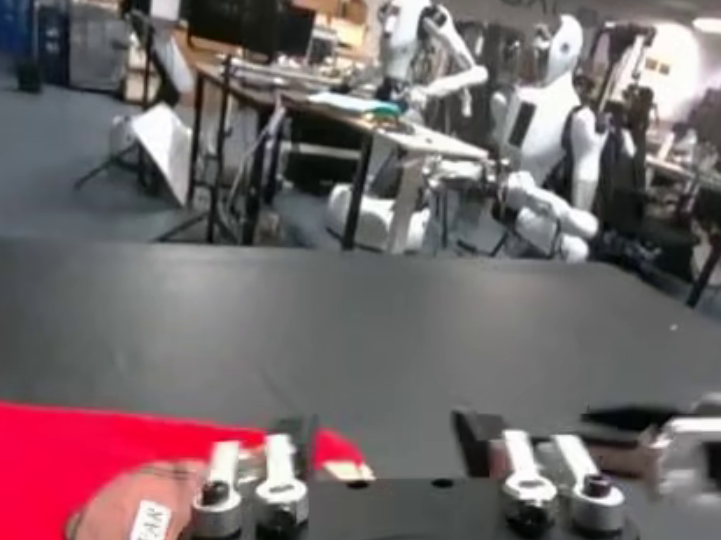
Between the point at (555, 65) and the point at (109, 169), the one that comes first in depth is the point at (555, 65).
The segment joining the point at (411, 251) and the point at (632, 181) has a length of 3.9 ft.
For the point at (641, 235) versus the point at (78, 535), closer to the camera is the point at (78, 535).
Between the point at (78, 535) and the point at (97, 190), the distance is 10.8 ft.
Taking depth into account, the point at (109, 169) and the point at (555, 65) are 8.9 ft apart.
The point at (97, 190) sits 10.5 ft from the camera.
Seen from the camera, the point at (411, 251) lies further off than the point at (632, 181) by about 1.5 ft.
